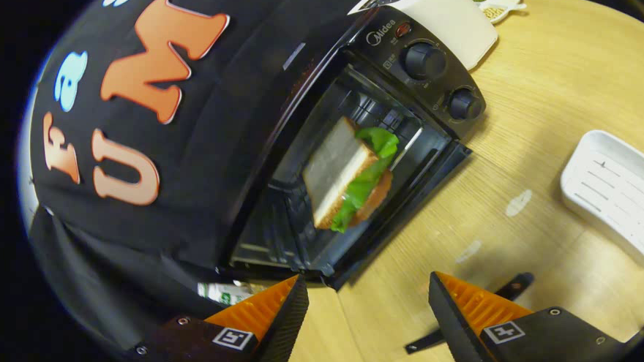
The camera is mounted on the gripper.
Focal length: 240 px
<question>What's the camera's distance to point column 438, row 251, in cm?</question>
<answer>Its depth is about 24.3 centimeters.</answer>
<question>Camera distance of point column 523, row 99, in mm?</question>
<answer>About 193 millimeters.</answer>
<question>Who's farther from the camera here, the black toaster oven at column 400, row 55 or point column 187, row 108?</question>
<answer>Farther: point column 187, row 108</answer>
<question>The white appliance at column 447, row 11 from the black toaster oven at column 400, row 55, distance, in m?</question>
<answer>Estimated: 0.136 meters.</answer>
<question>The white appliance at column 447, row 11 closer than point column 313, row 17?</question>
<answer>yes</answer>
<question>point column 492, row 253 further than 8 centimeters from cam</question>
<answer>yes</answer>
